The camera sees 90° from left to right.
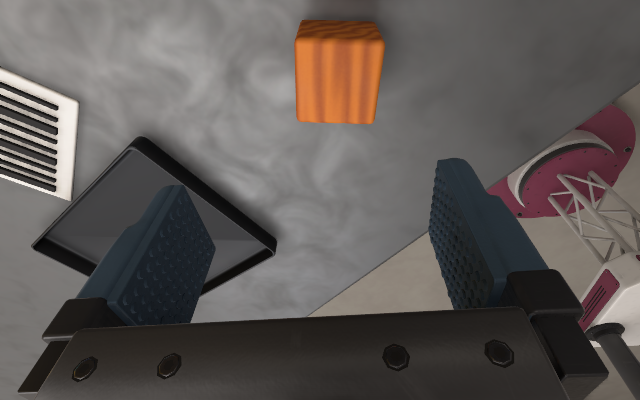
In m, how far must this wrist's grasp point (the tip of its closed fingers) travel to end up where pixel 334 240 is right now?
0.289

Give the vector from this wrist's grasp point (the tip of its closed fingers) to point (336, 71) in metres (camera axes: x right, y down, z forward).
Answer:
(0.014, -0.091, 0.088)

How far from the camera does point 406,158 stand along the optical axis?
13.11 inches

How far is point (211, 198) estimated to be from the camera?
353 mm

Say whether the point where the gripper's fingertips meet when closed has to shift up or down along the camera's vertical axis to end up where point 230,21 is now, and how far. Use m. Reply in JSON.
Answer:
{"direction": "up", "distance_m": 0.145}

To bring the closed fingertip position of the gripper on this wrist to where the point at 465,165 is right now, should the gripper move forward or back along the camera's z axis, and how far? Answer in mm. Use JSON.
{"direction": "back", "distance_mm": 23}

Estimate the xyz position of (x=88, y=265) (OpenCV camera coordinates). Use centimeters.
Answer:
(-31.9, 9.0, 44.3)

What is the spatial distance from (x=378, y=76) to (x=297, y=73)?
0.183 feet

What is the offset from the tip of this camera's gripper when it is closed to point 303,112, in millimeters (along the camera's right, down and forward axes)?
(-9, -69, 108)

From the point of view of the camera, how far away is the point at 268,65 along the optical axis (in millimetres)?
276

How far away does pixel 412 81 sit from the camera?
282mm

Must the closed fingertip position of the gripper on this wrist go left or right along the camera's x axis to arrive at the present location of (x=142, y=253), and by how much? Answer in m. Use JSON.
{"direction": "left", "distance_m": 0.051}

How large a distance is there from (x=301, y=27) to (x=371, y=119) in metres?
0.082

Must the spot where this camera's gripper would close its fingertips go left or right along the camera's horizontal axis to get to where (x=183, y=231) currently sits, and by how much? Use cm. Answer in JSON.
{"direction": "left", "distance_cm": 4.8}

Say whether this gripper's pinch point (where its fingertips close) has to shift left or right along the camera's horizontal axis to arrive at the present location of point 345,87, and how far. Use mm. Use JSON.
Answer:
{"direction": "right", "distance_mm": 21}

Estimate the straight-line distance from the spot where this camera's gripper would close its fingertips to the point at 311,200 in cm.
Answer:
24.1

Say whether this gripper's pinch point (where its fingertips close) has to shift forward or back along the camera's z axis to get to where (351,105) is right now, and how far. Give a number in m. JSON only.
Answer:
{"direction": "forward", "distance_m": 0.103}

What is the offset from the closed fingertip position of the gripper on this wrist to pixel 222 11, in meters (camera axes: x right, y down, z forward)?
(-0.073, -0.151, 0.119)

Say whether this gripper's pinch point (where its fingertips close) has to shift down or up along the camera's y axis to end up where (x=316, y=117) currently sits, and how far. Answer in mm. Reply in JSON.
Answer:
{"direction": "up", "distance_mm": 66}

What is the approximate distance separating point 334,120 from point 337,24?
70 millimetres
